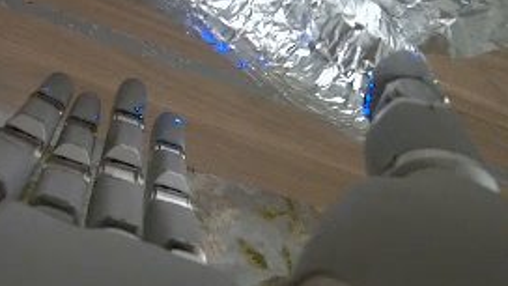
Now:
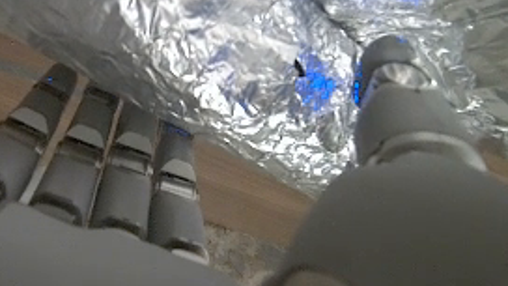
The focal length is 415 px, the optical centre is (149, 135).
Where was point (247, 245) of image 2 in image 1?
[214, 186]
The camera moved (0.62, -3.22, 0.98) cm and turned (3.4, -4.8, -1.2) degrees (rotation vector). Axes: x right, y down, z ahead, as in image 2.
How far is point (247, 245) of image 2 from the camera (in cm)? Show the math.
Same point in image 1: (214, 186)
Lens distortion: small, but non-square pixels can throw off triangulation
Depth ≈ 53.4 cm
